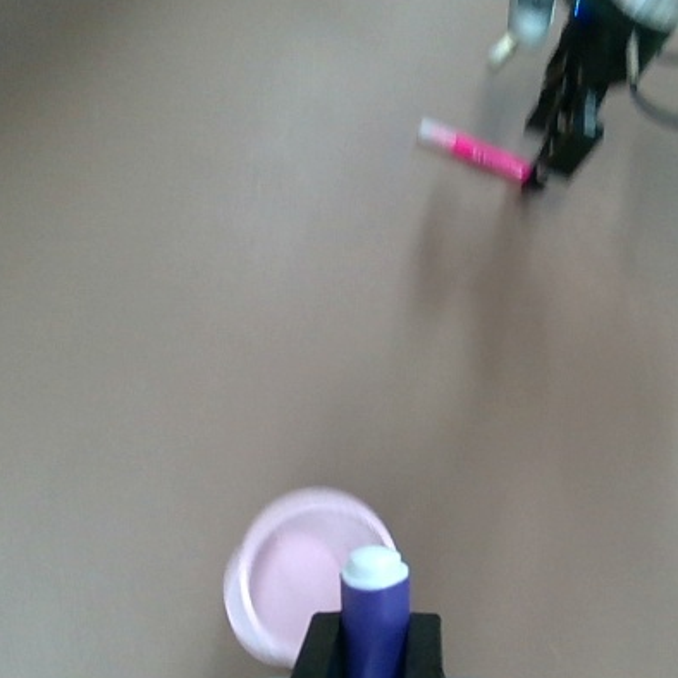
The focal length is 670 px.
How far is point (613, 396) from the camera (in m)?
0.616
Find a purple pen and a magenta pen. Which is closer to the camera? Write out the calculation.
Purple pen: pixel (372, 575), depth: about 14.7 cm
Magenta pen: pixel (434, 135), depth: about 63.1 cm
Depths: 14.7 < 63.1
Answer: purple pen
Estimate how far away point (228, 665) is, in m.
0.423
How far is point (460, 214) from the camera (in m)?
0.616
